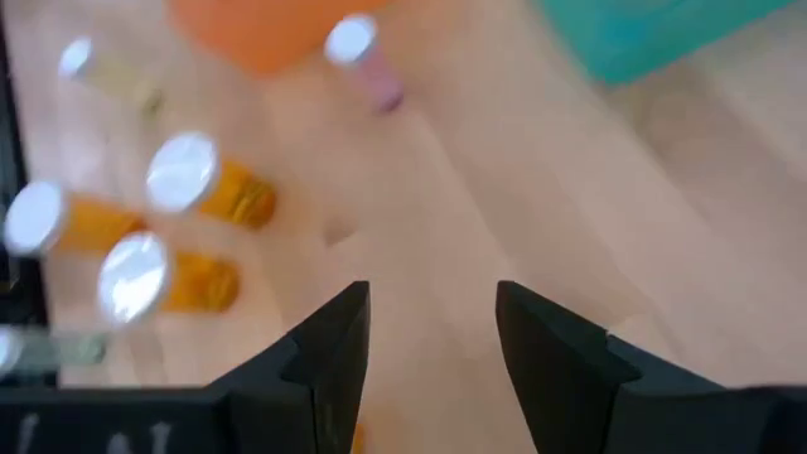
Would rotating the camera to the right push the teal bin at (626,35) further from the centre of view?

No

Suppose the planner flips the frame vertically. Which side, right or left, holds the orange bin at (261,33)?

Left

